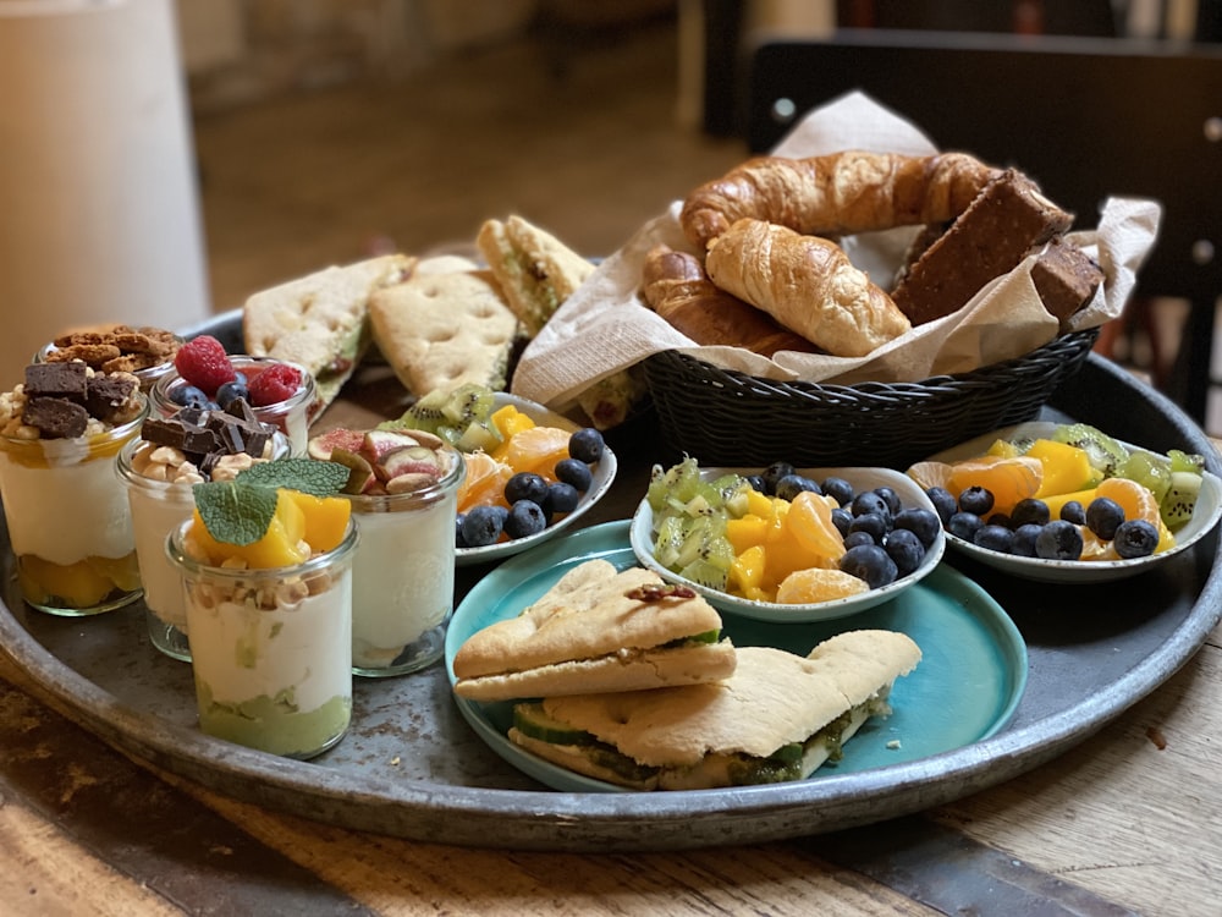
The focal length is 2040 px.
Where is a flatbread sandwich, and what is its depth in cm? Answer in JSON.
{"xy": [726, 718], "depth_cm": 71.0}
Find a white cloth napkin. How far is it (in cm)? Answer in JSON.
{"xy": [913, 356], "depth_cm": 89.7}
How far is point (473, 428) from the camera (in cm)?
90.1
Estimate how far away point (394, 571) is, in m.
0.76
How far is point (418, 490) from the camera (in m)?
0.75
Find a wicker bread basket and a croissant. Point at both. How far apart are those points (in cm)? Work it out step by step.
Wicker bread basket: pixel (849, 412), depth: about 86.3 cm
Croissant: pixel (836, 192), depth: about 100.0 cm
Offset in the image plane: about 11.1 cm
Depth offset = 100.0 - 86.3 = 13.7 cm
Straight-line distance = sqrt(offset in the image plane^2 + depth offset^2) = sqrt(11.1^2 + 13.7^2) = 17.6 cm
